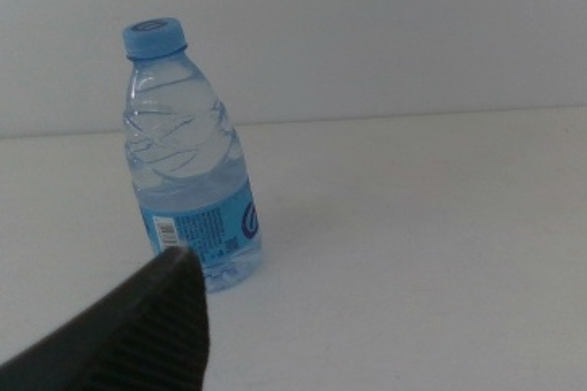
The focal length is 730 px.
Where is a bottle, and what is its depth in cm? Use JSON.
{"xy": [186, 162], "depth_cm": 40.9}
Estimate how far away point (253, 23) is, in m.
0.636
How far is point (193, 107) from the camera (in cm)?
40.6
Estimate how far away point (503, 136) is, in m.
0.596
